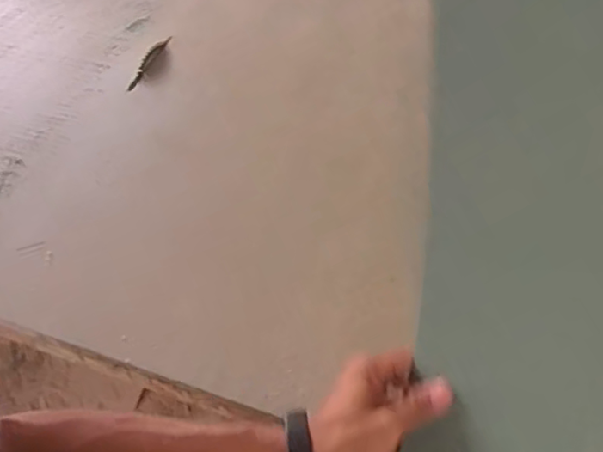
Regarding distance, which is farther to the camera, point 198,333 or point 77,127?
point 77,127

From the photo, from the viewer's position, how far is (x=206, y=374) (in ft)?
2.454

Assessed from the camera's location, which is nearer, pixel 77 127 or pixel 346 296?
pixel 346 296

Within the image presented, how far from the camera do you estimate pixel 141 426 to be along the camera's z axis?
0.474 m

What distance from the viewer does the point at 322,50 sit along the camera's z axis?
1050 millimetres

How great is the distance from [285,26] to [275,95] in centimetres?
17.5

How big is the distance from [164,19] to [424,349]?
34.45 inches

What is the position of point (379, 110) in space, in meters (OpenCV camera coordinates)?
(0.125, -0.185, 0.951)

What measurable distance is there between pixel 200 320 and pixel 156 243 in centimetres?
14.9

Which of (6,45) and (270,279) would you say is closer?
(270,279)

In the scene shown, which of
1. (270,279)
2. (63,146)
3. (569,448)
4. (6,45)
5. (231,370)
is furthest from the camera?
(6,45)

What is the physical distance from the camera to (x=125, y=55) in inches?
42.54

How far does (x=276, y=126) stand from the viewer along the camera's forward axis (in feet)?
3.185

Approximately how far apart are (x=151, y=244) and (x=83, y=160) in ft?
0.639

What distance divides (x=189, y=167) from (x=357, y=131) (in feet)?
0.885

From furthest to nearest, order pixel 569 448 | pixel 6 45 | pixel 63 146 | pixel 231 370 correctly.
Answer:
pixel 6 45
pixel 63 146
pixel 231 370
pixel 569 448

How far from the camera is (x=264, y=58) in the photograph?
1044 millimetres

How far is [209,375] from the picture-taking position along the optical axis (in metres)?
0.748

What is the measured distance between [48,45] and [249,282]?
0.637m

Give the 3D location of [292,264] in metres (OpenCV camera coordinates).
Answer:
(-0.012, 0.052, 0.848)

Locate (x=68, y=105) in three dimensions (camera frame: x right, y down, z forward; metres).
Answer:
(-0.394, -0.204, 1.010)

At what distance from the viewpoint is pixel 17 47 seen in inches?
43.72

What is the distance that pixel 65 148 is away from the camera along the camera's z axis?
3.172 ft
